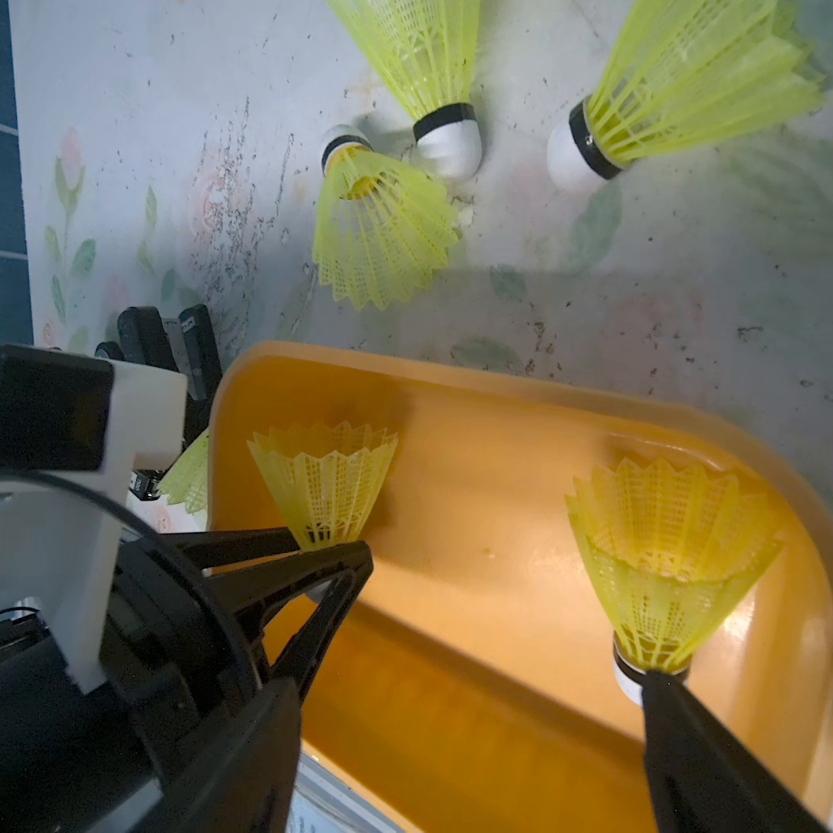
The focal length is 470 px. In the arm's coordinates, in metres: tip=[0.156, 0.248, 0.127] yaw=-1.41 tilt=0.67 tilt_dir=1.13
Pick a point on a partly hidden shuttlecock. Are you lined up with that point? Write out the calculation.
Partly hidden shuttlecock: pixel (387, 233)
Spot straight below the gripper: (582, 563)
Gap right in the picture ~ -0.094 m
Gap up in the picture ~ 0.115 m
Picture right, in the arm's axes = (cos(yaw), sin(yaw)) = (cos(-1.41), sin(-1.41)) = (0.160, -0.987)
Picture up, in the arm's axes = (-sin(yaw), cos(yaw)) = (0.987, 0.160)
Move = gap right * picture right + gap up * picture up = -0.094 * (0.160, -0.987) + 0.115 * (0.987, 0.160) = (0.098, 0.111) m
New position = tip + move = (0.156, 0.248) + (0.098, 0.111) = (0.254, 0.359) m
Distance to move = sqrt(0.098**2 + 0.111**2) = 0.148 m
Lined up (within 0.02 m)? 0.148 >= 0.02, so no
